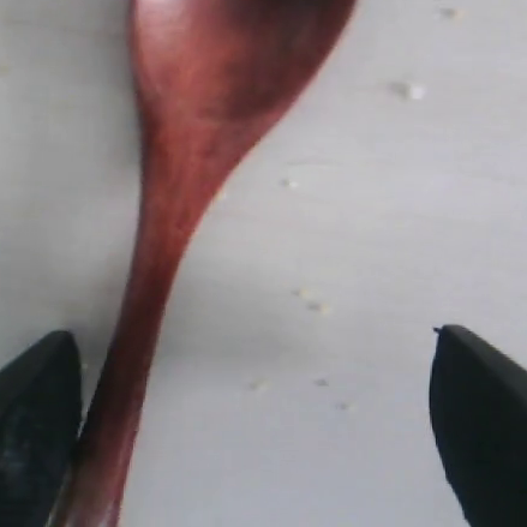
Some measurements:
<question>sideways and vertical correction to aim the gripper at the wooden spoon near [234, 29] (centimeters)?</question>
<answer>0.4 left; 6.5 up</answer>
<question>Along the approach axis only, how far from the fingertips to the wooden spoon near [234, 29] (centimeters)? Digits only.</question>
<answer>1.6</answer>
